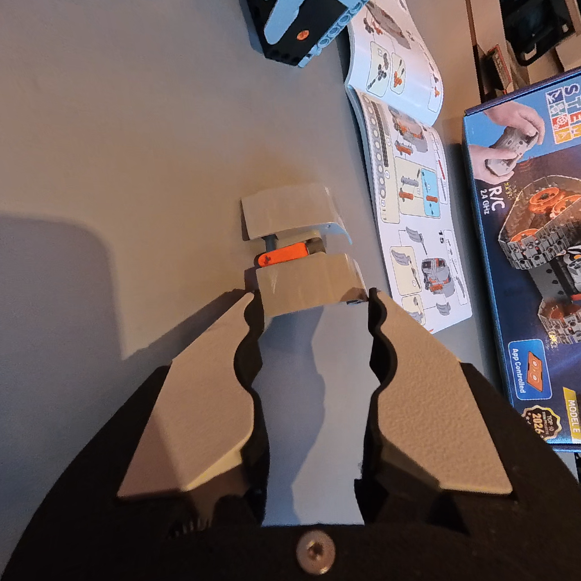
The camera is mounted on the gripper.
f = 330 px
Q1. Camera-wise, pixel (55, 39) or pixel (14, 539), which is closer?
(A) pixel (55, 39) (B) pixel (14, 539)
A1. (B)

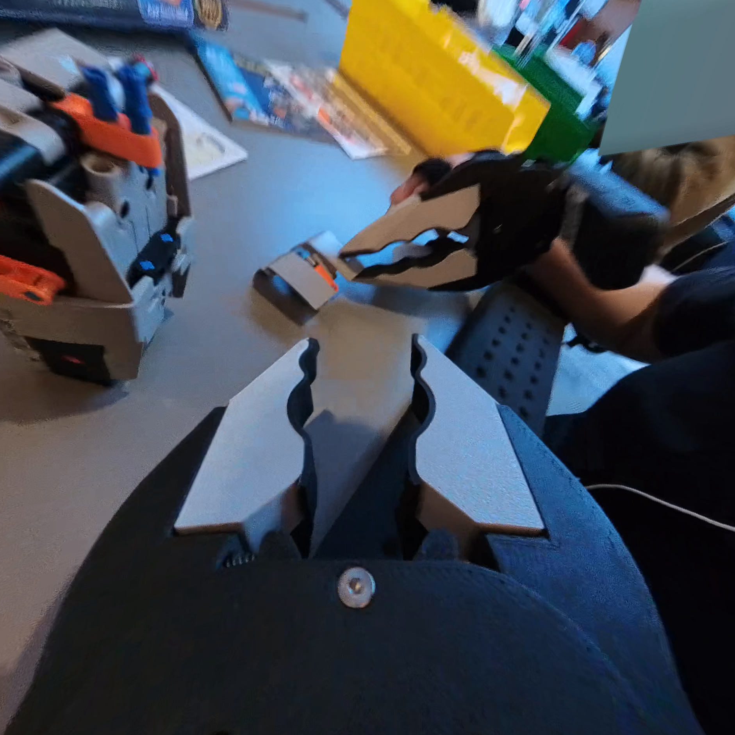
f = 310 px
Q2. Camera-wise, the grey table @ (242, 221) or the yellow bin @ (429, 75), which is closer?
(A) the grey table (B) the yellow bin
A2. (A)

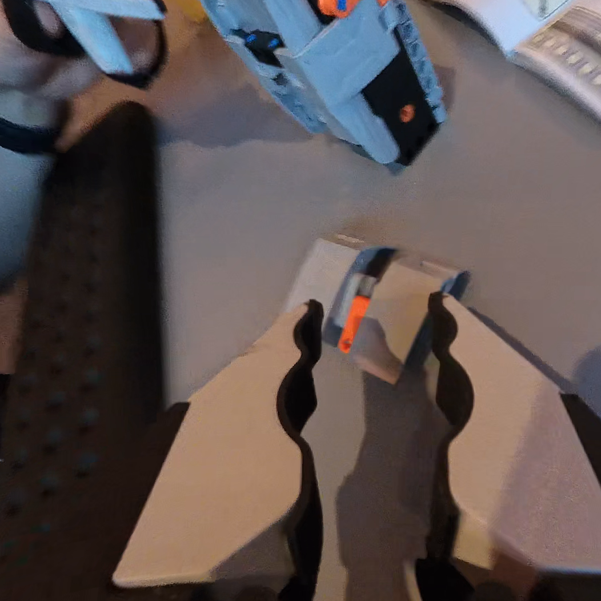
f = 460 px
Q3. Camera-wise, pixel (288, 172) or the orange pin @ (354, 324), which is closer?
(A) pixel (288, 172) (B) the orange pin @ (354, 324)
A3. (B)

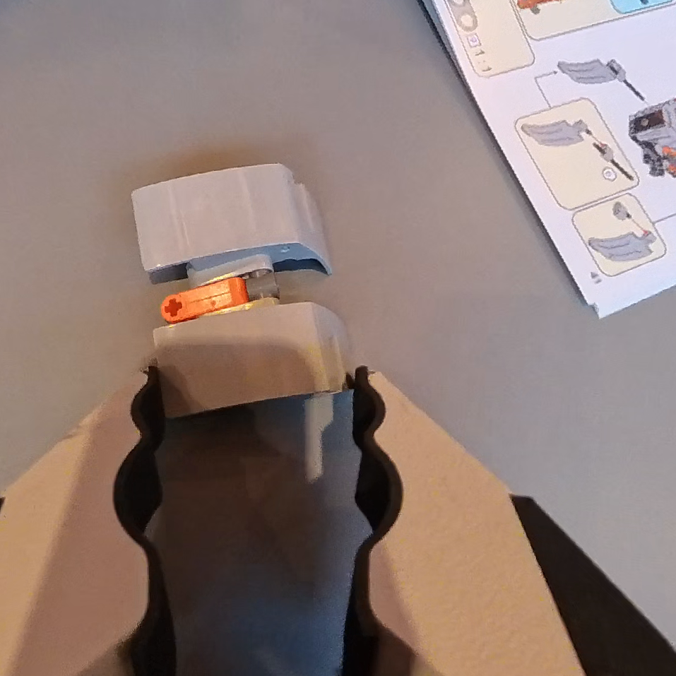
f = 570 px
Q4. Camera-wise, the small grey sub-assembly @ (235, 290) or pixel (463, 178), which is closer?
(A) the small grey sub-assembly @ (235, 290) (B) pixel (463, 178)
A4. (A)

